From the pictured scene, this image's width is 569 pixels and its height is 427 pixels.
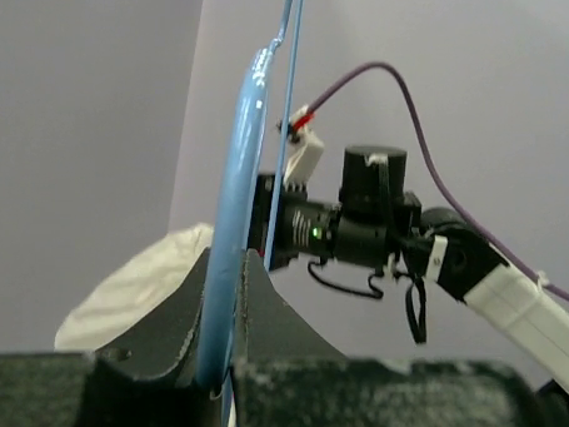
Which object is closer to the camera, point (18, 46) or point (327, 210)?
point (327, 210)

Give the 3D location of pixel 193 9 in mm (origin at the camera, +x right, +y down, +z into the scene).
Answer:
(-192, -427, 1008)

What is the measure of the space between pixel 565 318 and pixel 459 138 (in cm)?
46.7

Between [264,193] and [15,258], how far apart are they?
56.5 centimetres

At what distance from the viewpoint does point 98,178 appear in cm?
92.3

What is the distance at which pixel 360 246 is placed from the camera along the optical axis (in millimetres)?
454

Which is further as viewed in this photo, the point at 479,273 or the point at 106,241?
the point at 106,241

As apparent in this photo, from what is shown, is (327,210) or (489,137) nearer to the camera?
(327,210)

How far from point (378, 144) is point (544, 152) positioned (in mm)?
271

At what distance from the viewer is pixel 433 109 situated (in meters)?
0.882

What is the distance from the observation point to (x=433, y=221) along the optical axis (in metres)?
0.467

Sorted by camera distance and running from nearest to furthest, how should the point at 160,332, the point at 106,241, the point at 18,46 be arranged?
1. the point at 160,332
2. the point at 18,46
3. the point at 106,241

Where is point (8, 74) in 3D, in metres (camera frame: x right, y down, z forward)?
(-0.417, -0.209, 0.706)

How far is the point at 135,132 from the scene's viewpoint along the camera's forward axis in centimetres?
97.4

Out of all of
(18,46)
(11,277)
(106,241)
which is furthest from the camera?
(106,241)

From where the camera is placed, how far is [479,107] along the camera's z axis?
84.9 centimetres

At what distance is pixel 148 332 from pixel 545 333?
18.57 inches

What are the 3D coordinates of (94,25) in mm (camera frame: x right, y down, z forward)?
(-326, -322, 813)

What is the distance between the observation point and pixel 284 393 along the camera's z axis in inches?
1.28

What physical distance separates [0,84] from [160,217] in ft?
1.596

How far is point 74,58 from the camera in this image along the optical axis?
797 millimetres

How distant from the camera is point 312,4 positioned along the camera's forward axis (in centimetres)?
95.2

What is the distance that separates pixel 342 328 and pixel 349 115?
16.21 inches
